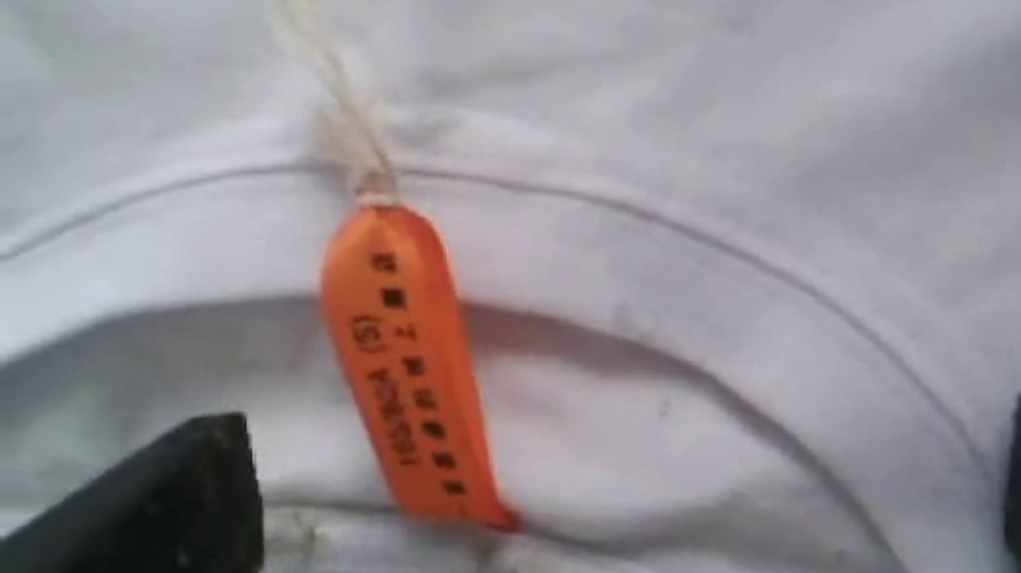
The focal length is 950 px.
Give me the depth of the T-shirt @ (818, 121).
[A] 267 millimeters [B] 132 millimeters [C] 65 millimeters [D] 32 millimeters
B
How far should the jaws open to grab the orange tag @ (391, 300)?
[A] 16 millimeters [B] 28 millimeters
A
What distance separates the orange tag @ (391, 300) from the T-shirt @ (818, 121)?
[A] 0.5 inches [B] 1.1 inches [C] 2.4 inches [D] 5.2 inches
C
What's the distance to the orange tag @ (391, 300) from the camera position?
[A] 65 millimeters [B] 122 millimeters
B
